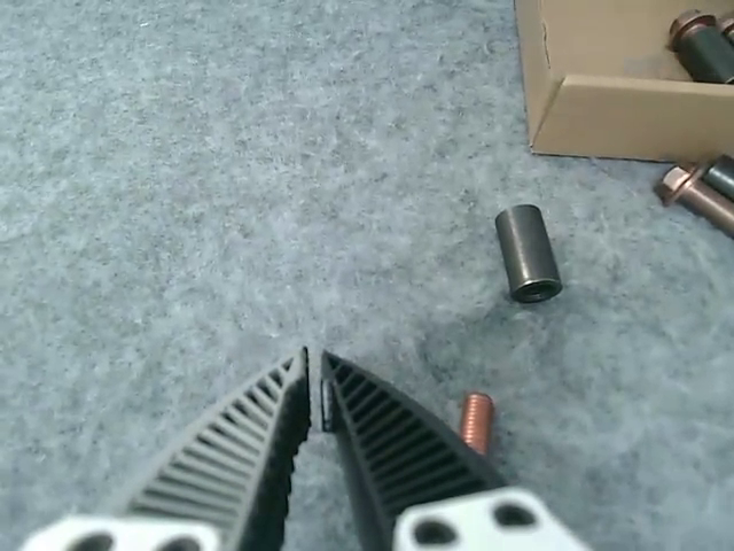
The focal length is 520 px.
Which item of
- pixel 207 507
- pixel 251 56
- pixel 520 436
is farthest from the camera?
pixel 251 56

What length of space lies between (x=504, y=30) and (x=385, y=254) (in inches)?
4.29

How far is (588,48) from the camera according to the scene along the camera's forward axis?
223mm

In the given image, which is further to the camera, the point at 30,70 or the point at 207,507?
the point at 30,70

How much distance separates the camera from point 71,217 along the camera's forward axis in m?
0.185

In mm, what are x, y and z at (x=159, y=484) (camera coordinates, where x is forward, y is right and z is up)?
(86, -34, -34)

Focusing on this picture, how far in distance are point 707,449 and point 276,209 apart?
154 mm

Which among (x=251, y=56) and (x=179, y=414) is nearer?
(x=179, y=414)

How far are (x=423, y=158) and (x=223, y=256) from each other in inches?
3.16

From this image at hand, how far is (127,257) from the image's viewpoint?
0.178m

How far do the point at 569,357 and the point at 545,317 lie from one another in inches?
0.57

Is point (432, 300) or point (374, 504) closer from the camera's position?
point (374, 504)

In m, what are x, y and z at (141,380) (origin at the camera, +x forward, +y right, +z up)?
(0.162, -0.070, -0.031)

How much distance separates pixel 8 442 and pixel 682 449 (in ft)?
0.660

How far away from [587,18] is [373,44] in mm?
100

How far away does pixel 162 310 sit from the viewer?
171mm

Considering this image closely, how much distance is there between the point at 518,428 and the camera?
0.154 metres

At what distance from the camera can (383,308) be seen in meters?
0.168

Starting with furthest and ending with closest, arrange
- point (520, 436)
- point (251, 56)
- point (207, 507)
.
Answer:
1. point (251, 56)
2. point (520, 436)
3. point (207, 507)

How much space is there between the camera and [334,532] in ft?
0.472

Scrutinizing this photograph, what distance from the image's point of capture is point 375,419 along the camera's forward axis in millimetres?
101

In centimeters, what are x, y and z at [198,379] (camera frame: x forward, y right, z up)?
(16.1, -5.2, -3.1)

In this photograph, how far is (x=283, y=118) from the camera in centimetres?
19.7
